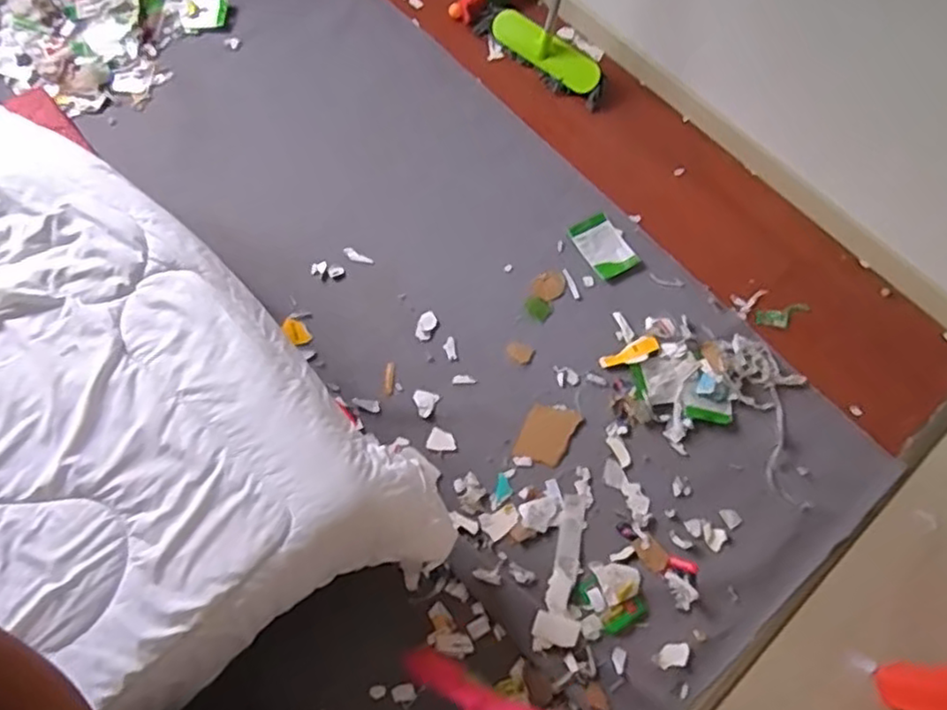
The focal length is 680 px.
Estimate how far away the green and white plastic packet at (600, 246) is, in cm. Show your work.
Opposite edges: (584, 219), (622, 274)
Real size ≈ 16.9 cm
Apparent size = sqrt((622 - 584)^2 + (274 - 219)^2) = 67 px
Depth = focal length * real size / apparent size = 680 * 16.9 / 67 = 171.5 cm
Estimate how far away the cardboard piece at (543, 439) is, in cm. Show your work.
Opposite edges: (560, 407), (535, 462)
Real size ≈ 13.7 cm
Apparent size = sqrt((560 - 535)^2 + (462 - 407)^2) = 60 px
Depth = focal length * real size / apparent size = 680 * 13.7 / 60 = 155.3 cm
